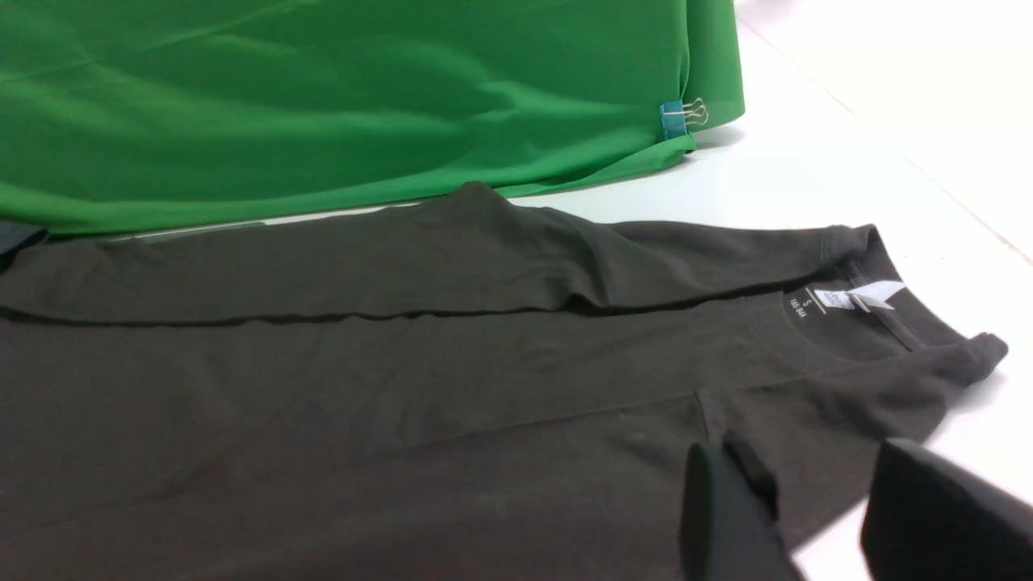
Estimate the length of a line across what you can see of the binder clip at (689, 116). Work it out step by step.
Real size ≈ 4.4 cm
Endpoints: (661, 121), (708, 114)
Size in pixels = √((708 − 661)² + (121 − 114)²) = 48 px
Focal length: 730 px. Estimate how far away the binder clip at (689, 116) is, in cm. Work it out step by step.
Depth = focal length × real size / size in pixels = 730 × 4.4 / 48 = 66.9 cm
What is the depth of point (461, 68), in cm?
62.8
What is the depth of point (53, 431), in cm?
44.3
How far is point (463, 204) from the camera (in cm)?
58.5
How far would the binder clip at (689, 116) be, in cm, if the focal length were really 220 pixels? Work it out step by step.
Depth = focal length × real size / size in pixels = 220 × 4.4 / 48 = 20.2 cm
